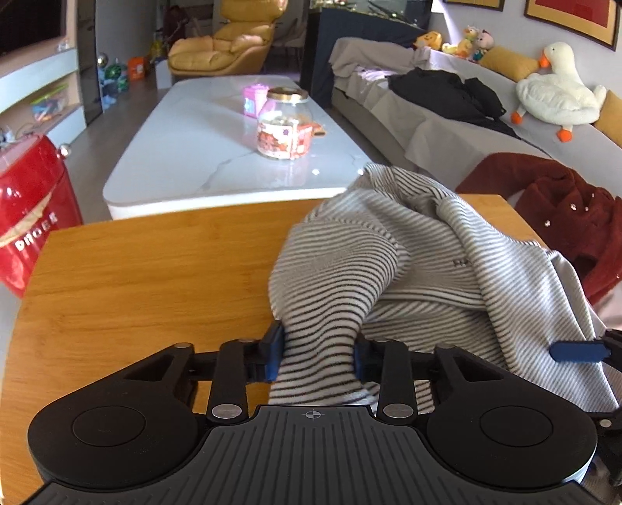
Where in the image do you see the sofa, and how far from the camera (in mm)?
[447, 132], 954 mm

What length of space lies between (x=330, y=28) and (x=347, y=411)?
7.920 feet

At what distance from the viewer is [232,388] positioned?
0.233 feet

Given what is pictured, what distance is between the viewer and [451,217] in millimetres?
196

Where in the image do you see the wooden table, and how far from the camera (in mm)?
(148,264), 209 mm

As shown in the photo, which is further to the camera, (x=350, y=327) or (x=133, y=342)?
(x=133, y=342)

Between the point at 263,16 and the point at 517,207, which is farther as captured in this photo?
the point at 263,16

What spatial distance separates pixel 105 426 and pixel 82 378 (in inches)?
5.43

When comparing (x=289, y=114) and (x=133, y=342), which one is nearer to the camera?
(x=133, y=342)

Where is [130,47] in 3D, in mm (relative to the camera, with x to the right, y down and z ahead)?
(-2545, -2947, 2668)

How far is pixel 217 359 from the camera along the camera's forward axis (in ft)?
0.28

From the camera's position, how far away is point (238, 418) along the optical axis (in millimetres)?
61

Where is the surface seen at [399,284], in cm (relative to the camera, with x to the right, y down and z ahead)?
(5.8, 1.8, 18.6)

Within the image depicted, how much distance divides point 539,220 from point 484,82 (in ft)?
4.23

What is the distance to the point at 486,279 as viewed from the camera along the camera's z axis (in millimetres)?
175

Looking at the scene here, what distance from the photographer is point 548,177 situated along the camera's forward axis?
613 mm

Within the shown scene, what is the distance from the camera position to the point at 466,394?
0.204 ft

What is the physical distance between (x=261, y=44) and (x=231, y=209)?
217.4 centimetres

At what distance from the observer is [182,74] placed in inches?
67.82
